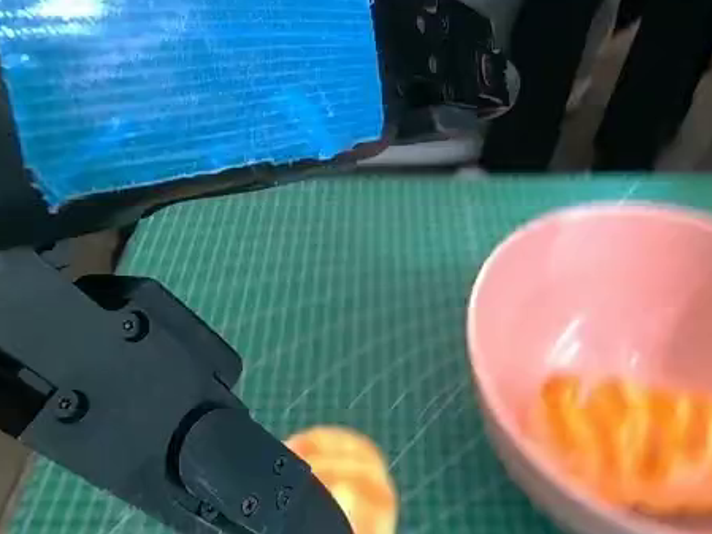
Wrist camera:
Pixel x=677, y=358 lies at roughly 357 mm from the camera.
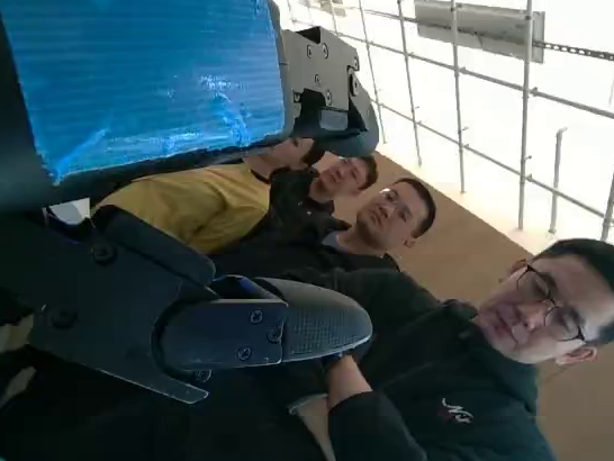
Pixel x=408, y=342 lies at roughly 739 mm from the camera.
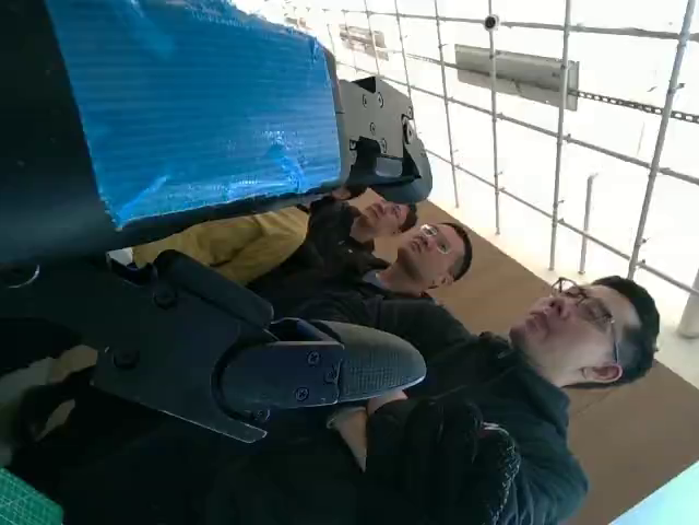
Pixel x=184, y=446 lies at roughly 672 mm from the camera.
